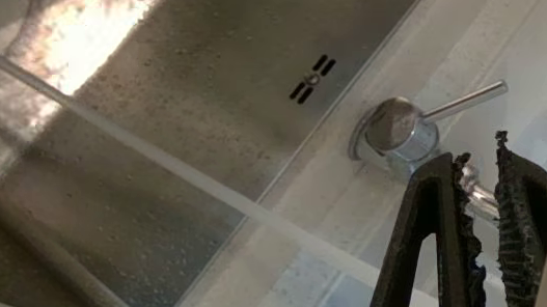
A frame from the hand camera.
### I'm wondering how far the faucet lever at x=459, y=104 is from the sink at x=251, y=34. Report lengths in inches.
~8.0 inches

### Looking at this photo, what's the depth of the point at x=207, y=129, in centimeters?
~57.9 centimeters

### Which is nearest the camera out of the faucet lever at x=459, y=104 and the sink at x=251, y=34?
the faucet lever

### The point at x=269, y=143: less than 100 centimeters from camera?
yes

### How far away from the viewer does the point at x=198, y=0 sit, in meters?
~0.630 meters

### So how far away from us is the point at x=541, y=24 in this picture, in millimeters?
~650 millimeters

